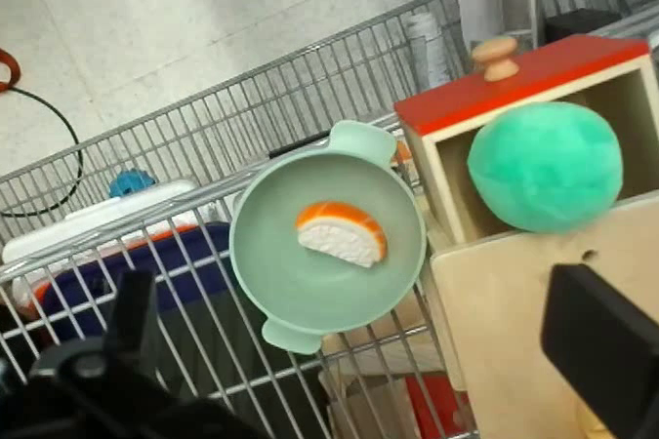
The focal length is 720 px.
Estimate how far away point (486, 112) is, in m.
0.364
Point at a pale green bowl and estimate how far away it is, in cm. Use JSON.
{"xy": [319, 295], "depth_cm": 48.3}
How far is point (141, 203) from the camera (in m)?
0.927
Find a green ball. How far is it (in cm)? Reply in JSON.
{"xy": [545, 151], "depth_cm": 32.1}
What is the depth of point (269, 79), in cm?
113.2
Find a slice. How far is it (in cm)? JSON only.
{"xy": [337, 229], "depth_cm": 45.1}
